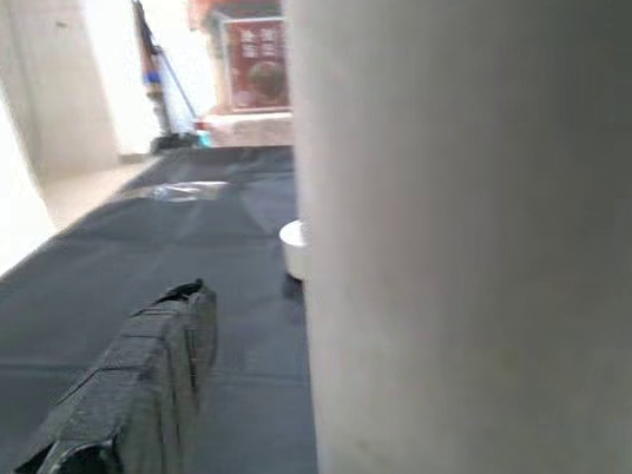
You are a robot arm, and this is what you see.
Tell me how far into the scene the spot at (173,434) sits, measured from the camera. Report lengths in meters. 0.069 meters
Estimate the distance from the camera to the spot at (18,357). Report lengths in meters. 0.342 meters
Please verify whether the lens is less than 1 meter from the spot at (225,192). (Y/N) Y
